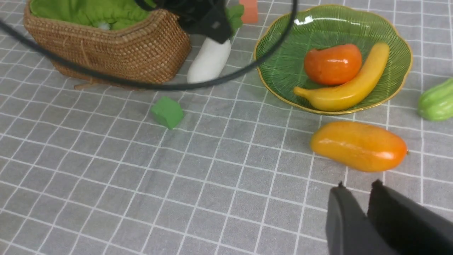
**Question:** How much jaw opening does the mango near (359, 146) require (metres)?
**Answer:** 0.062 m

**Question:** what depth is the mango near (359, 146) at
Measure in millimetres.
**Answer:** 419 mm

